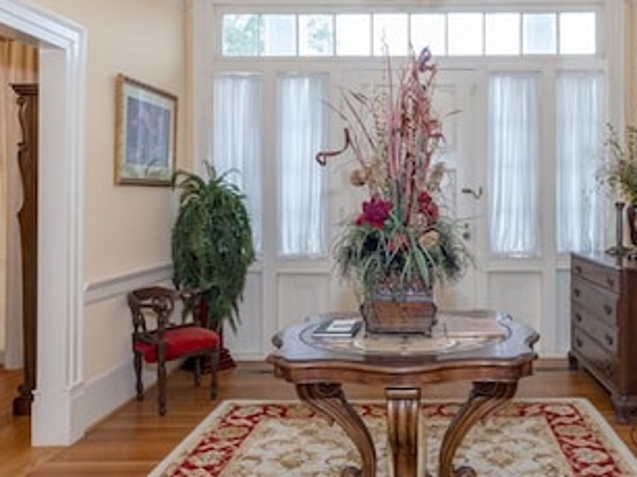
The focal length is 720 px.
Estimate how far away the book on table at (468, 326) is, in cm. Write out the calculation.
Endpoints: (438, 324), (503, 324)
True size ≈ 28.3 cm
Size in pixels = 503 − 438 = 65 px
Depth = focal length × true size ÷ size in pixels = 720 × 28.3 ÷ 65 = 313.5 cm
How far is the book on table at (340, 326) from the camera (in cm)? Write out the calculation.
Endpoints: (314, 329), (362, 327)
True size ≈ 20.5 cm
Size in pixels = √((362 − 314)² + (329 − 327)²) = 48 px
Depth = focal length × true size ÷ size in pixels = 720 × 20.5 ÷ 48 = 307.5 cm
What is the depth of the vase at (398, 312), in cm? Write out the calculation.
Endpoints: (359, 309), (437, 310)
True size ≈ 30.9 cm
Size in pixels = √((437 − 359)² + (310 − 309)²) = 78 px
Depth = focal length × true size ÷ size in pixels = 720 × 30.9 ÷ 78 = 285.2 cm
